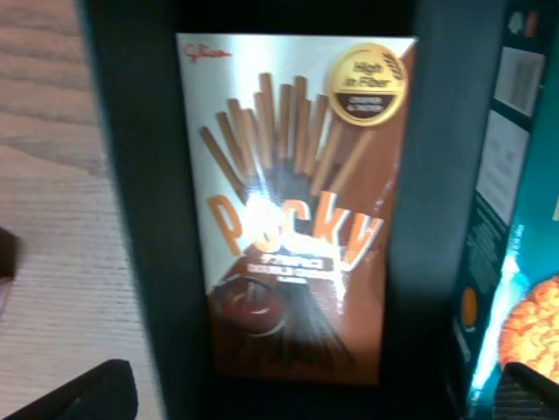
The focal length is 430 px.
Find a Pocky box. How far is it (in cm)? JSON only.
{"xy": [297, 98], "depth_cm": 13.9}
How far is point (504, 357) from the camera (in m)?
0.156
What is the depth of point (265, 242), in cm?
16.4
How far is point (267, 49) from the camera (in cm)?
13.4
